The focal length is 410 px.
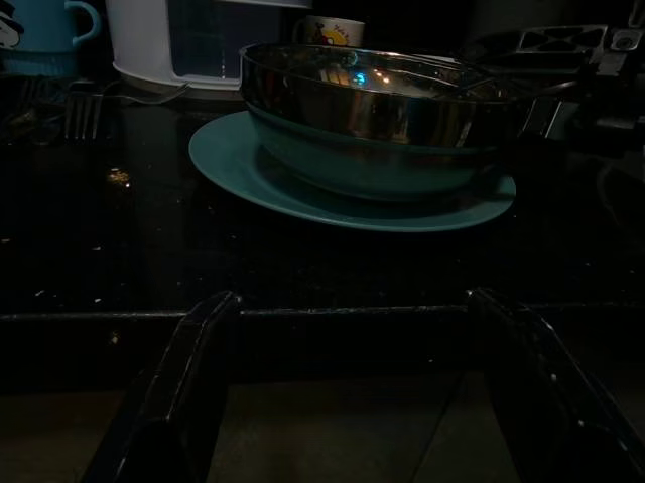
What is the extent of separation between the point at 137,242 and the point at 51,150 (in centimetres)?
13.8

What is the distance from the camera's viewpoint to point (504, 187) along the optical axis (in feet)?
0.878

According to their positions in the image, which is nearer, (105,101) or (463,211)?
(463,211)

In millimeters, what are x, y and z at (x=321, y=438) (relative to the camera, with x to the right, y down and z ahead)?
(-4, 133, 267)

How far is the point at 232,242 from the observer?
8.12 inches

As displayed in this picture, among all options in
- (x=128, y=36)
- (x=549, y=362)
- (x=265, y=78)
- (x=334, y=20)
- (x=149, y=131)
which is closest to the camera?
(x=549, y=362)

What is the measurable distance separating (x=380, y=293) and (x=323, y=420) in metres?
0.117

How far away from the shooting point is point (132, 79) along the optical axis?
0.439 m

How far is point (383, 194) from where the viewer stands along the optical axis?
217 mm

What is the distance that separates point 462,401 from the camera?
268mm

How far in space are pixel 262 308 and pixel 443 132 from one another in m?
0.115

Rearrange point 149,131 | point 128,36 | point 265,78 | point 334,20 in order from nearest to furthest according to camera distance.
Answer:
point 265,78 < point 149,131 < point 128,36 < point 334,20

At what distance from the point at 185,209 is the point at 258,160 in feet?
0.238

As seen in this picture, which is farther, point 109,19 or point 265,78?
point 109,19

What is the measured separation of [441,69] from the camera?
0.961 feet

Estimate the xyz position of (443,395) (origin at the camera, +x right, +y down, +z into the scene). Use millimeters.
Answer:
(75, 103, 262)

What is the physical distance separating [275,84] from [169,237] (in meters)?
0.093

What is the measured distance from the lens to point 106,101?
0.384 meters

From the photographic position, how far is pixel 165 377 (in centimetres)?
7.3

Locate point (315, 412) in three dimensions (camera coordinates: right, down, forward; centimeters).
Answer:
(-0.8, 10.8, 24.9)

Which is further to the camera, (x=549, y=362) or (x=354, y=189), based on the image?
(x=354, y=189)

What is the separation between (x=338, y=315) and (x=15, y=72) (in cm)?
48.2

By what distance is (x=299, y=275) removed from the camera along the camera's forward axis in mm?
189
